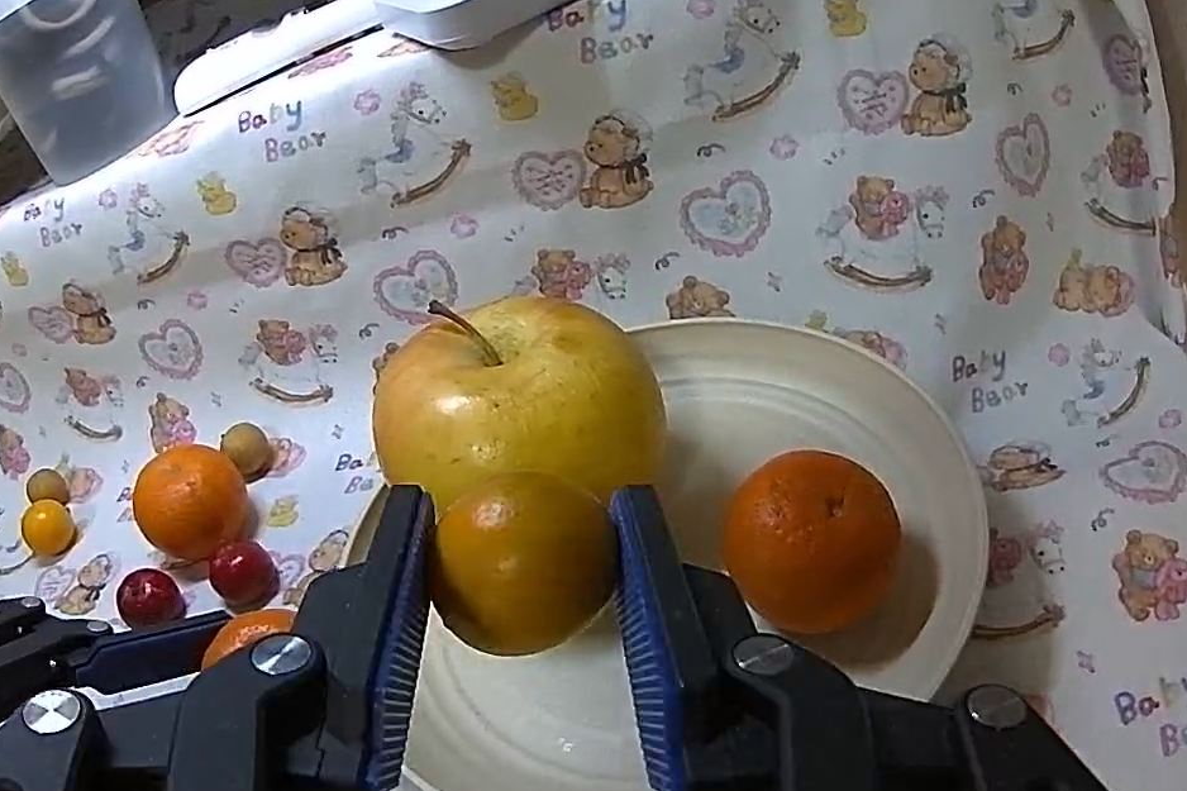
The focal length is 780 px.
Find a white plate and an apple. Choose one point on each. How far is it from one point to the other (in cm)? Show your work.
White plate: at (532, 746), depth ≈ 18.6 cm
Apple: at (510, 386), depth ≈ 20.8 cm
Gap across the image ≈ 9.8 cm
Depth gap = 20.8 − 18.6 = 2.2 cm
Distance = √(gap across the image² + depth gap²) = √(9.8² + 2.2²) = 10.0 cm
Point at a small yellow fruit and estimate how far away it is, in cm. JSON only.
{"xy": [47, 523], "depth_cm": 31.6}
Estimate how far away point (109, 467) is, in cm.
36.9
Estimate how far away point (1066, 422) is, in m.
0.242
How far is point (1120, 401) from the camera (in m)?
0.233
